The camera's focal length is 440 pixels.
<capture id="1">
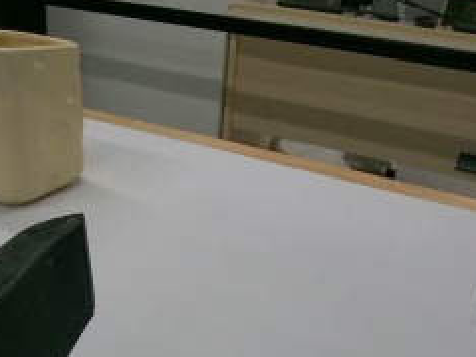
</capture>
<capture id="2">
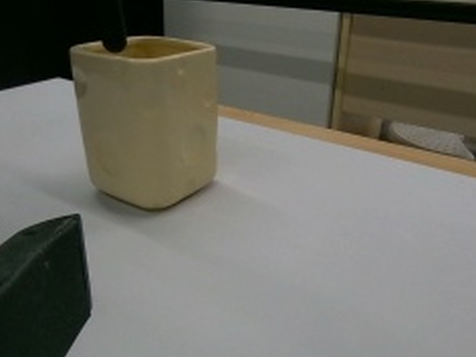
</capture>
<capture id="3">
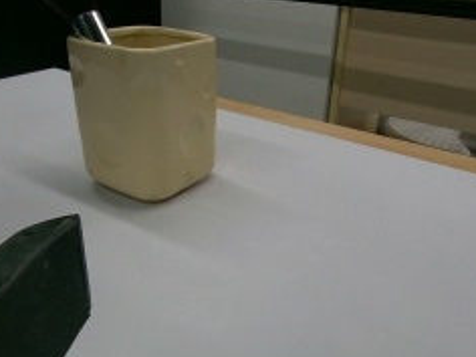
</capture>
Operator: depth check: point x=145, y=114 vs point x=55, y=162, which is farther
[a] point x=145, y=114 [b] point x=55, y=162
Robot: [b] point x=55, y=162
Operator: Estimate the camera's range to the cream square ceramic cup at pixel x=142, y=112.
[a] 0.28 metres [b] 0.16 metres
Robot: [a] 0.28 metres
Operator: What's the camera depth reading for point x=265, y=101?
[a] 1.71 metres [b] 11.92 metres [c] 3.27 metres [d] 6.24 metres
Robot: [a] 1.71 metres
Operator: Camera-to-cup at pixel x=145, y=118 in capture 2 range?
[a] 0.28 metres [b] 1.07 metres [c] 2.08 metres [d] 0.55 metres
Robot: [a] 0.28 metres
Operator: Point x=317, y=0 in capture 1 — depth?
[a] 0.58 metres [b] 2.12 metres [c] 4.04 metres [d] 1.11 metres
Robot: [b] 2.12 metres
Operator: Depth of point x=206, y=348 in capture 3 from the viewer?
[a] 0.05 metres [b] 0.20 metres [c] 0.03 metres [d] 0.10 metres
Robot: [b] 0.20 metres
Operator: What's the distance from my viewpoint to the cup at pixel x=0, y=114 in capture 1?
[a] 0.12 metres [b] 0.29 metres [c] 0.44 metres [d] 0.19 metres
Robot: [b] 0.29 metres
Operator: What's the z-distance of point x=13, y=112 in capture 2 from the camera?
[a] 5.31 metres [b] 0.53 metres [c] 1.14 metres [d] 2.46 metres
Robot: [b] 0.53 metres
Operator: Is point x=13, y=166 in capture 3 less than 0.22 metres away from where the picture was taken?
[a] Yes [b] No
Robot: [b] No
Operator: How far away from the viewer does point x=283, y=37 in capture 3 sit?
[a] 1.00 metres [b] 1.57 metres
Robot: [b] 1.57 metres
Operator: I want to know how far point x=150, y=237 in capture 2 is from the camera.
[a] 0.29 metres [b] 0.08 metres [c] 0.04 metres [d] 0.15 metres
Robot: [a] 0.29 metres
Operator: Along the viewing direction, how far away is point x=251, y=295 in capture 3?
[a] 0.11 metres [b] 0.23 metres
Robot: [b] 0.23 metres
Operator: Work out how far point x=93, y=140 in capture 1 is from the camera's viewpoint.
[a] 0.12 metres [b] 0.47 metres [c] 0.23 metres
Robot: [b] 0.47 metres
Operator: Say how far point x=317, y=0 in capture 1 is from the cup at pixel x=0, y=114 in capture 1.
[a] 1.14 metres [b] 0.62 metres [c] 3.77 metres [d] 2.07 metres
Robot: [d] 2.07 metres
